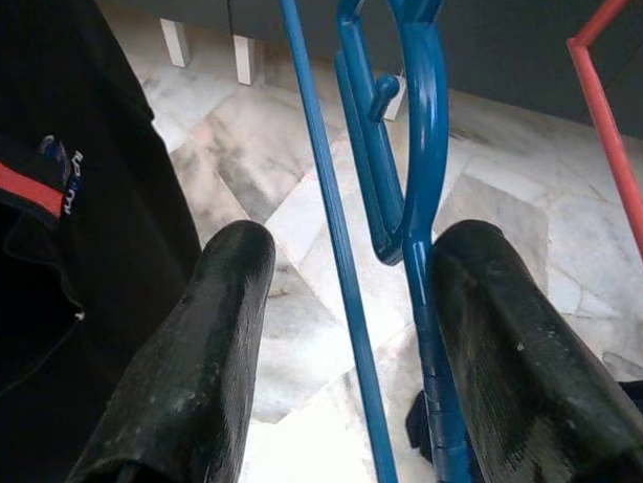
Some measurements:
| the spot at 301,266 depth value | 86.6 centimeters |
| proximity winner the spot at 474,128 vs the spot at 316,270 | The spot at 316,270 |
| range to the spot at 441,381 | 9.5 centimeters |
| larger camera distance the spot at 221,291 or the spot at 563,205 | The spot at 563,205 |
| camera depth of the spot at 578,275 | 91.3 centimeters |
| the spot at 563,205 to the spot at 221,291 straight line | 109.8 centimeters |
